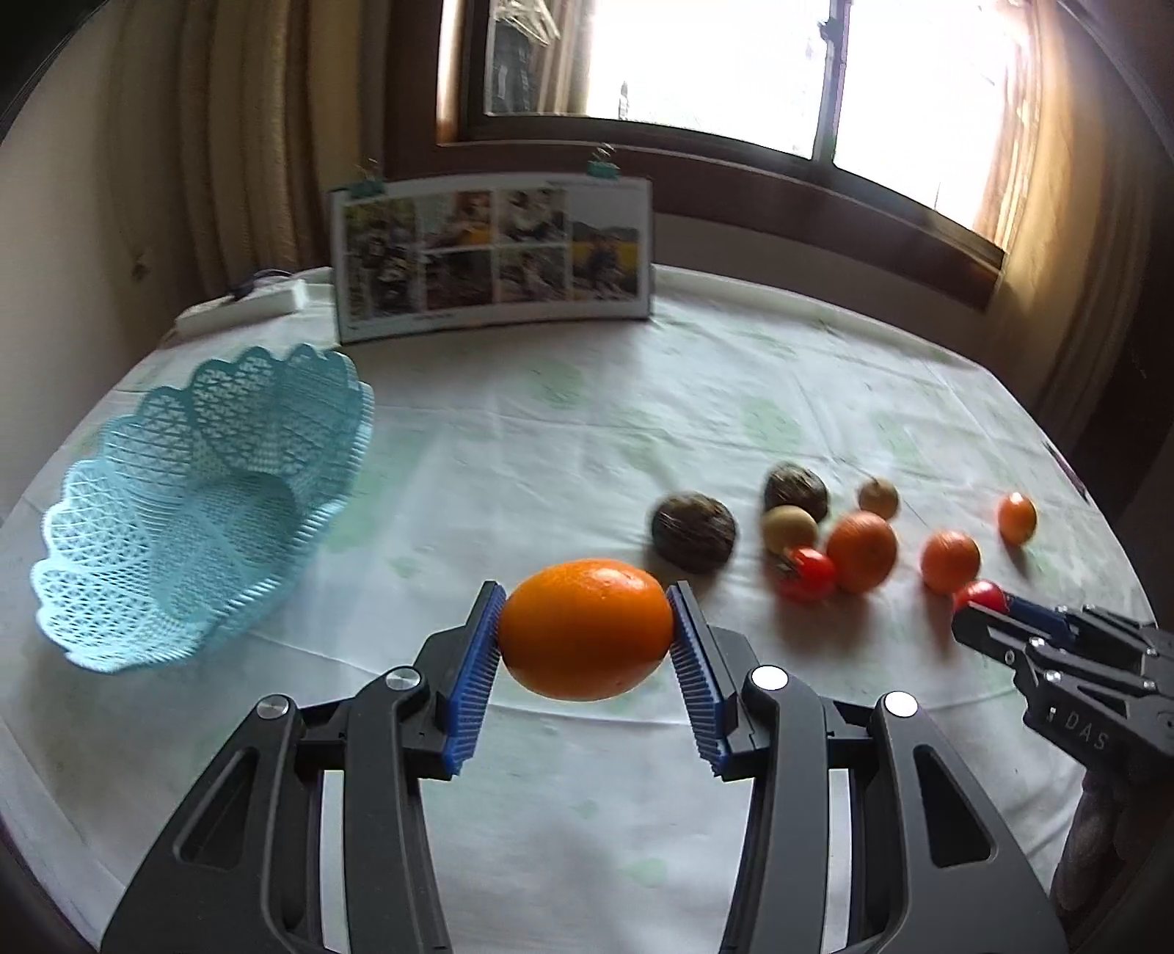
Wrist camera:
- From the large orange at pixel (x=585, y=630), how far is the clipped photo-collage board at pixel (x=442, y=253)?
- 35.6 cm
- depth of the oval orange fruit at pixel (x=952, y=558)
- 17.7 cm
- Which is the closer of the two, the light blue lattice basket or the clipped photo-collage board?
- The light blue lattice basket
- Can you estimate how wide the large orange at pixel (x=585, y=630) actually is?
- 4.1 cm
